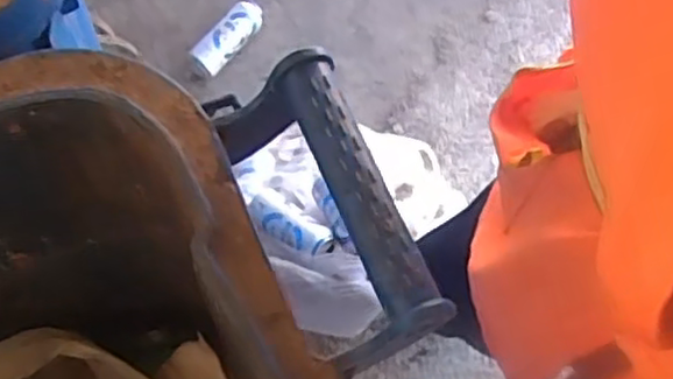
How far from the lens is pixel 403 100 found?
4.849 feet

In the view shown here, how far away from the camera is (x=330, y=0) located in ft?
5.118

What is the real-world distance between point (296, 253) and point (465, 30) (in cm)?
60.7

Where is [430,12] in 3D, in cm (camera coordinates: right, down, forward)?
(18.3, -34.5, 155.7)

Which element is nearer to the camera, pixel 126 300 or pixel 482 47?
pixel 126 300

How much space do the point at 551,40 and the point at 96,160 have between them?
1.225 m

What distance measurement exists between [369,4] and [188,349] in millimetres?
1010

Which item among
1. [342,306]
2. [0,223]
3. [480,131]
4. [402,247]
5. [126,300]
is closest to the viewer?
[402,247]

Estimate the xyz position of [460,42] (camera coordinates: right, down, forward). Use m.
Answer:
(0.240, -0.283, 1.541)

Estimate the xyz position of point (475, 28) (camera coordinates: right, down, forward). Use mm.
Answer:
(270, -312, 1551)

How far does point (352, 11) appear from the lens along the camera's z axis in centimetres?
155.5

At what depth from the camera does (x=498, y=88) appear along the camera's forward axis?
1494mm

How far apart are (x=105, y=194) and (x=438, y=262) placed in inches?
17.95

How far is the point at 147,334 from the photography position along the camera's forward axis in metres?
0.735

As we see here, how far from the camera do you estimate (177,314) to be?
0.723 m

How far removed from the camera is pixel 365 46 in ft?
5.054

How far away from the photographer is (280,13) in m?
1.554

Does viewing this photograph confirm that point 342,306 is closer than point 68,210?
No

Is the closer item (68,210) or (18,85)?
(18,85)

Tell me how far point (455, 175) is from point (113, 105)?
3.483ft

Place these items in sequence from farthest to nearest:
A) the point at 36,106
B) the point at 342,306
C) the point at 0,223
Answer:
the point at 342,306 > the point at 0,223 > the point at 36,106

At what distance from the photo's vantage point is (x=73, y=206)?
1.751 feet

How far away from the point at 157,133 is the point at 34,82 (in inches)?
2.91
